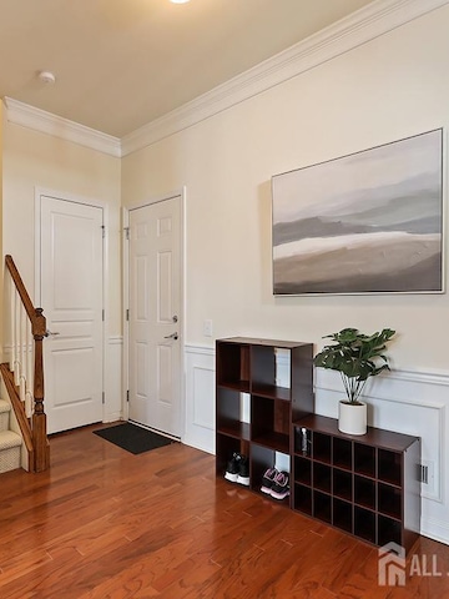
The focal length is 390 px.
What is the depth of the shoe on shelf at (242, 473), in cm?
258.7
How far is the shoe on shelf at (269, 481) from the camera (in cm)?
244.3
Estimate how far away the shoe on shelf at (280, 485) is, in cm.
237.5
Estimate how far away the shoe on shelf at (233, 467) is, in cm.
262.1
